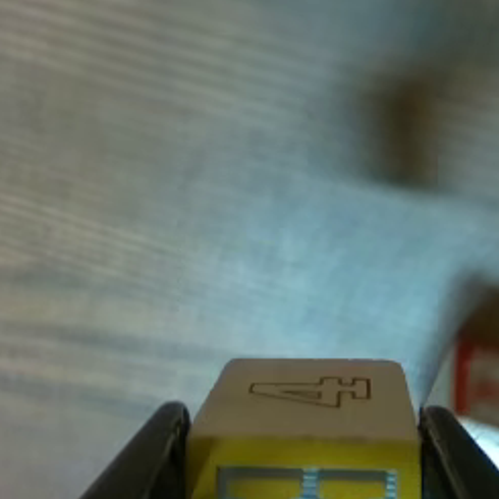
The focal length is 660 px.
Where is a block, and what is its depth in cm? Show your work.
Pixel: (304, 440)
Opposite edges: (188, 464), (418, 464)
Size in the image = 418 − 188 = 230 px
Physical size ≈ 2.8 cm
Distance from the camera = focal length × physical size ÷ size in the image = 660 × 2.8 ÷ 230 = 8.0 cm
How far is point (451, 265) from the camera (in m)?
0.152
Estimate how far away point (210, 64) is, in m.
0.146
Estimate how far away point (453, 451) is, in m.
0.077
